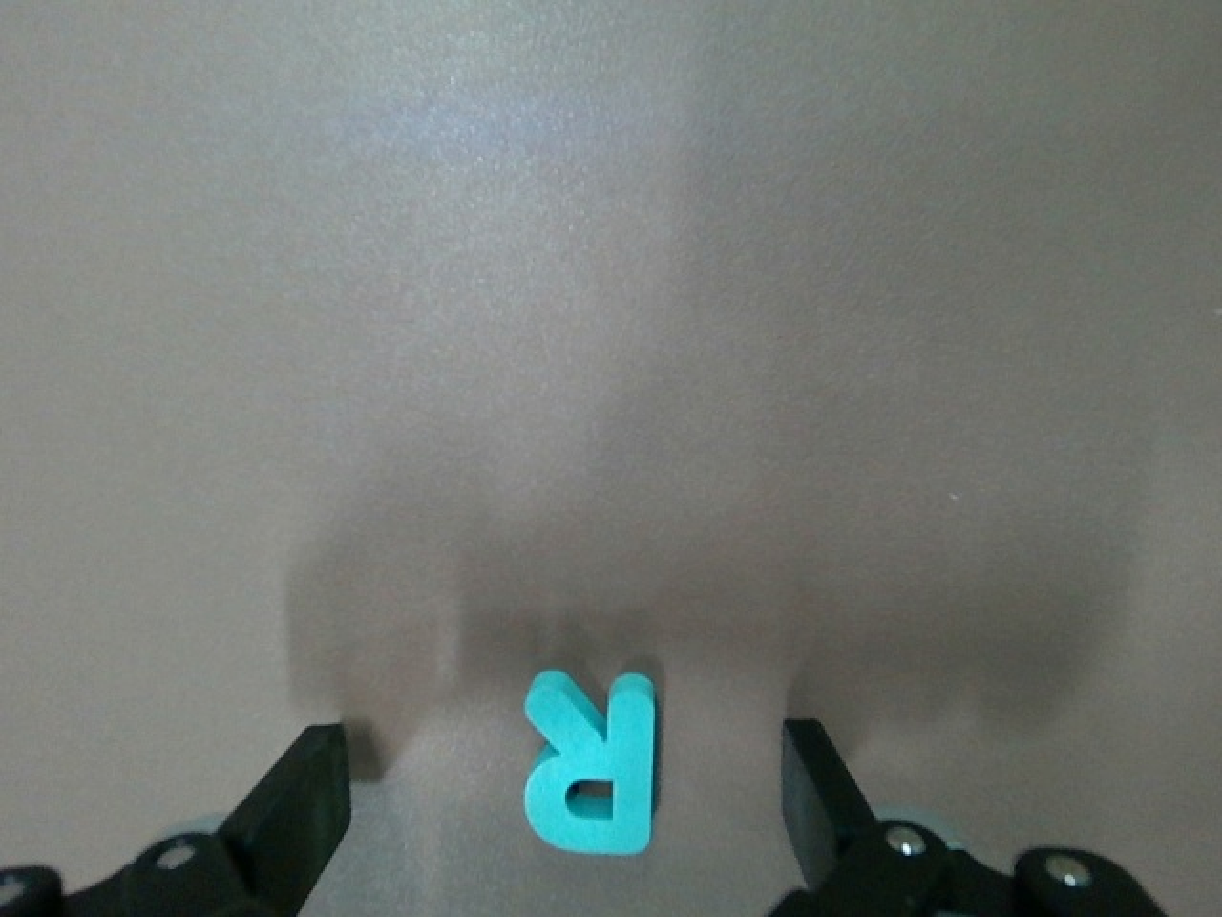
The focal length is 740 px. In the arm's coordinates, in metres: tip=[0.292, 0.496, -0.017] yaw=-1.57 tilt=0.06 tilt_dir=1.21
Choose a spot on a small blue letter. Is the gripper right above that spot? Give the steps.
Small blue letter: pixel (592, 749)
Where the gripper would land: (566, 730)
Offset right in the picture ≈ 0.008 m
Offset up in the picture ≈ 0.005 m (measured parallel to the ground, though from here the point appears below the landing spot)
Picture right, in the arm's axes = (cos(yaw), sin(yaw)) = (cos(-1.57), sin(-1.57)) = (0.001, -1.000)
Picture up, in the arm's axes = (-sin(yaw), cos(yaw)) = (1.000, 0.001)
Move = offset right × picture right + offset up × picture up = 0.008 × (0.001, -1.000) + 0.005 × (1.000, 0.001) = (0.005, -0.008) m
Goal = tip + move = (0.292, 0.496) + (0.005, -0.008) = (0.297, 0.488) m
Length of the move = √(0.005² + (-0.008)²) = 0.009 m
Lined up (within 0.02 m)? 0.009 < 0.02, so yes
